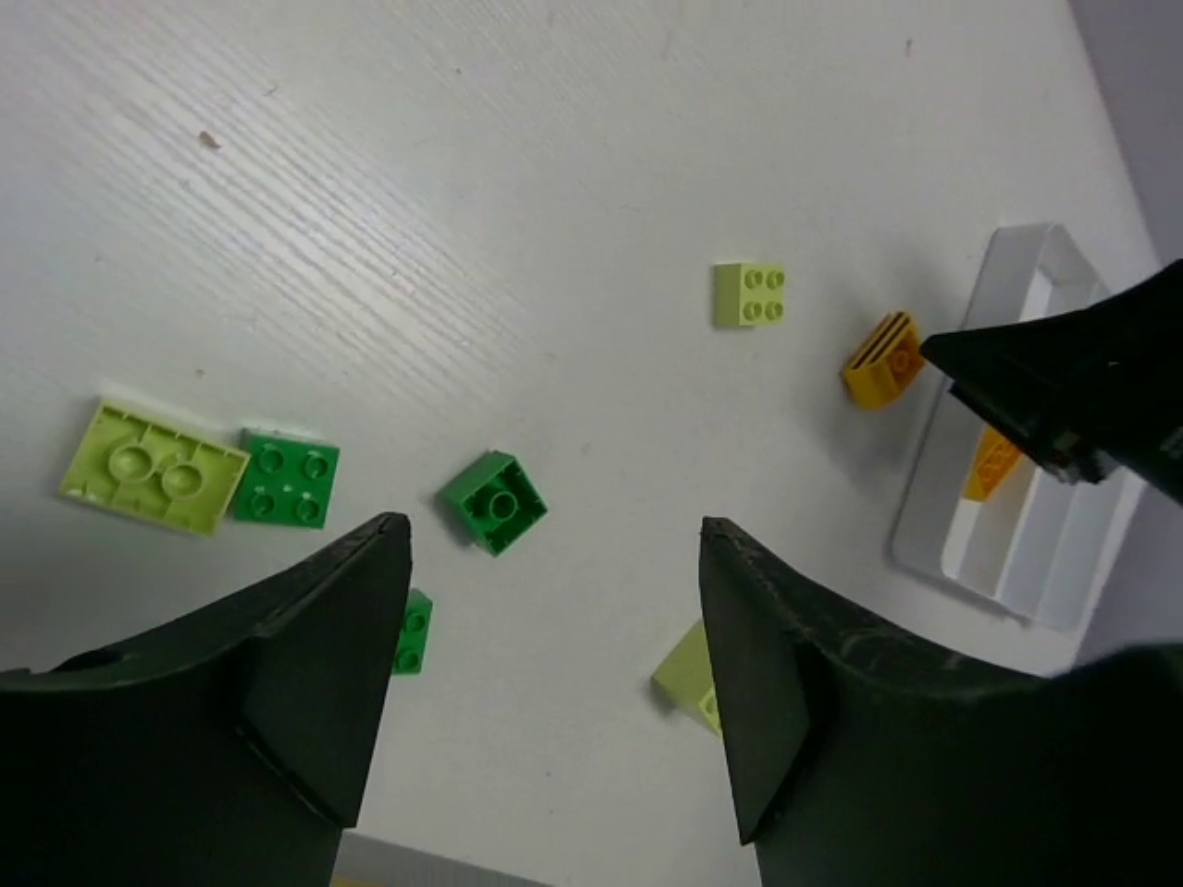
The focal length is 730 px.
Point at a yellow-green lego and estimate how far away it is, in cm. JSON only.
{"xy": [749, 291], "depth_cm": 37.2}
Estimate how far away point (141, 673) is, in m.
0.068
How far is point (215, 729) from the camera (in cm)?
7.2
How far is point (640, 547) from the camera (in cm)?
38.2
